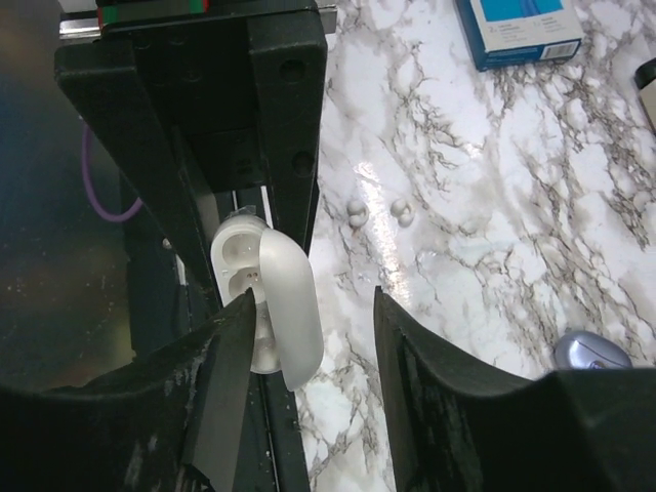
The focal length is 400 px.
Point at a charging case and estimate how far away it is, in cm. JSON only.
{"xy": [264, 269], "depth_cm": 13.5}
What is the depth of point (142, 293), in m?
0.42
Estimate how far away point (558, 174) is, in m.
0.43
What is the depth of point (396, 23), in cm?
49.7
